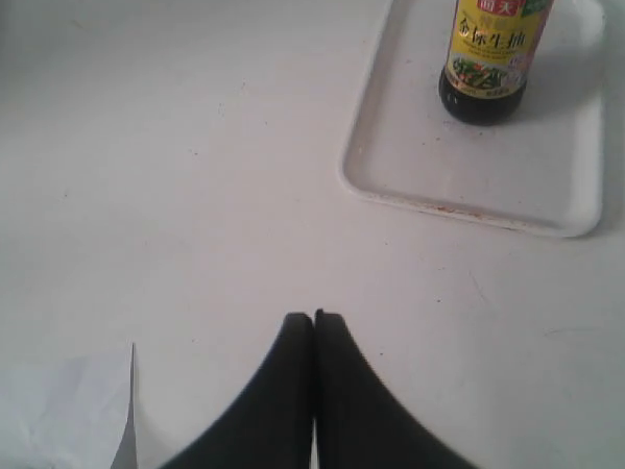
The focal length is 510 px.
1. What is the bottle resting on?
The bottle is standing on a shallow, light-coloured tray.
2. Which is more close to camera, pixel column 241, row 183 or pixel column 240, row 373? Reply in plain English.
Comparing how far pixel column 241, row 183 and pixel column 240, row 373 are from the camera, the nearer is pixel column 240, row 373.
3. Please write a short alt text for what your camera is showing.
A dark bottle with a yellow label stands on a pale tray on a light table, with a dark pointed shape in the foreground.
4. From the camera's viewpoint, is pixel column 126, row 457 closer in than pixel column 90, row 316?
yes
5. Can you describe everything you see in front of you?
A pale work surface fills most of the view, with a light, shallow tray at the upper right holding a dark bottle with a yellow label printed in Chinese characters. A flat white item lies at the lower left. A dark, pointed shape, probably part of my gripper, rises from the bottom edge.
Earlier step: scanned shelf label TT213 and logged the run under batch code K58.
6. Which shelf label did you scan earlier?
TT213
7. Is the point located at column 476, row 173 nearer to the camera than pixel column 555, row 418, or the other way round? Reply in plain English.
Checking pixel column 555, row 418 against the point located at column 476, row 173, the one with less depth is pixel column 555, row 418.
